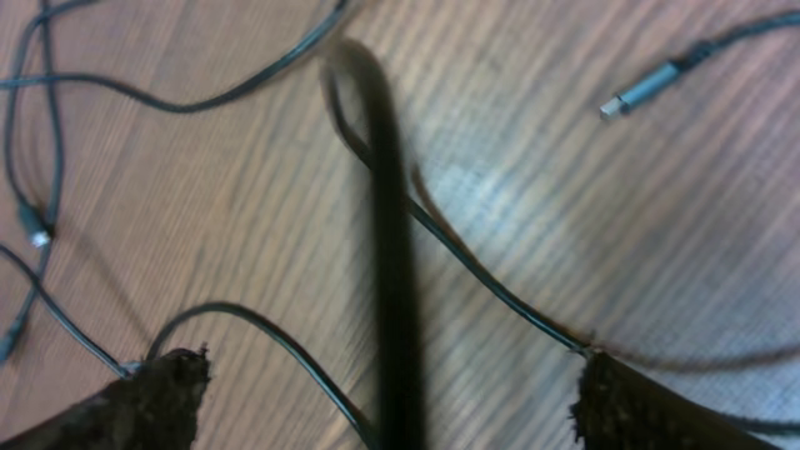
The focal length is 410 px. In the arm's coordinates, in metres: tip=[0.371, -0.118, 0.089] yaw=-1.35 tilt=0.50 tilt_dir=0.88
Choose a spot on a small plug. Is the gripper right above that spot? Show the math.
Small plug: pixel (663, 76)
Spot straight below the gripper: (464, 289)
Error right in the image ≈ 0.078 m
Error up in the image ≈ 0.090 m
Image right, in the arm's axes = (cos(yaw), sin(yaw)) = (cos(-1.35), sin(-1.35)) = (0.219, -0.976)
Image up, in the arm's axes = (-sin(yaw), cos(yaw)) = (0.976, 0.219)
Move = error right * image right + error up * image up = 0.078 * (0.219, -0.976) + 0.090 * (0.976, 0.219) = (0.105, -0.056) m
Target = tip + move = (0.371, -0.118) + (0.105, -0.056) = (0.476, -0.174) m
Length of the move = sqrt(0.105^2 + (-0.056)^2) = 0.119 m
Lined up (within 0.02 m)? 0.119 >= 0.02, so no
